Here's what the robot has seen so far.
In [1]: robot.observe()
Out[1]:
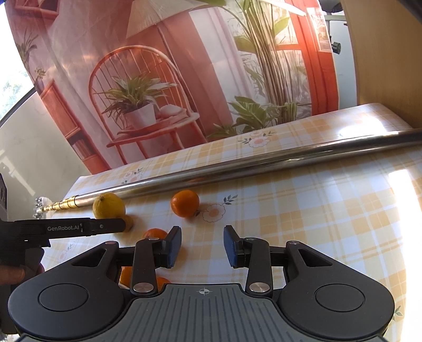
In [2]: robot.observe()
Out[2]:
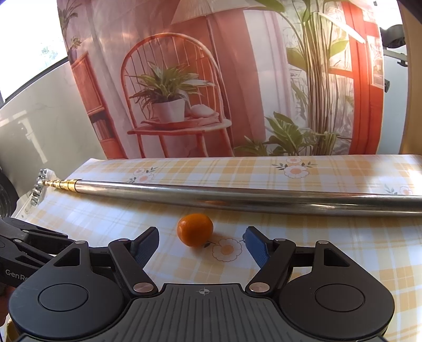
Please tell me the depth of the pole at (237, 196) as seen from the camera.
22.8 cm
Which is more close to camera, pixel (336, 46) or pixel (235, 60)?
pixel (336, 46)
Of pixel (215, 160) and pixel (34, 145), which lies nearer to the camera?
pixel (215, 160)
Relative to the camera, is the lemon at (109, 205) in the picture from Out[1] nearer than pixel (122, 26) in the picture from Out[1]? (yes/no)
yes
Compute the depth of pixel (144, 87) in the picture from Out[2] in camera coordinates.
65.1 cm
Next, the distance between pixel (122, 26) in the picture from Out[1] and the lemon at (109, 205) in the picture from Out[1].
59.7 cm
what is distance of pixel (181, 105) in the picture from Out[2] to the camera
64.9 cm
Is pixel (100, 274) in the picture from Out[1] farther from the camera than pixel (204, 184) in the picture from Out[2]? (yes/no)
no
